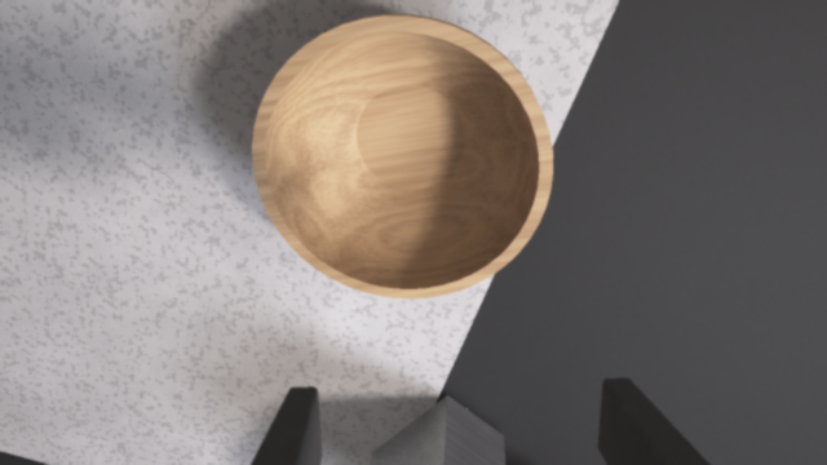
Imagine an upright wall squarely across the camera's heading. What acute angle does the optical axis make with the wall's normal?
61°

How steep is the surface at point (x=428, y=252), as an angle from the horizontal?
60°

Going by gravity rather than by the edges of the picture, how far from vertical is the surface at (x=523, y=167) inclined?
24°

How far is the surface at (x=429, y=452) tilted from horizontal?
90°

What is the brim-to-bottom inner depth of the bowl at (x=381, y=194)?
3 cm

